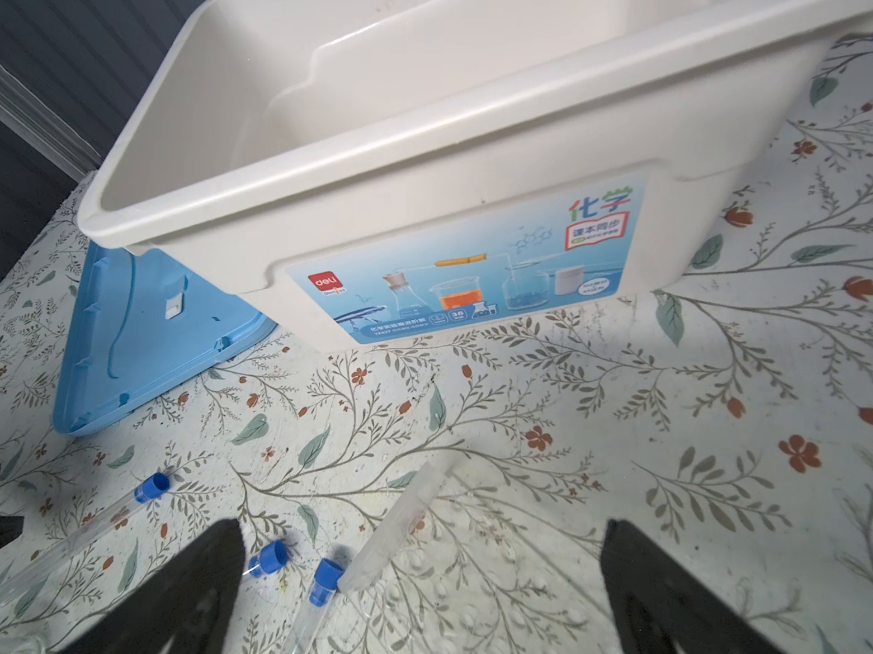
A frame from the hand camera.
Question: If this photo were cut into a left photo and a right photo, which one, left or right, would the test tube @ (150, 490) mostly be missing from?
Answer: right

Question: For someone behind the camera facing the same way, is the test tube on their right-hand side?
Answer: no

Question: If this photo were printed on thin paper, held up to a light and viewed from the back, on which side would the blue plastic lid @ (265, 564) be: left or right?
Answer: right

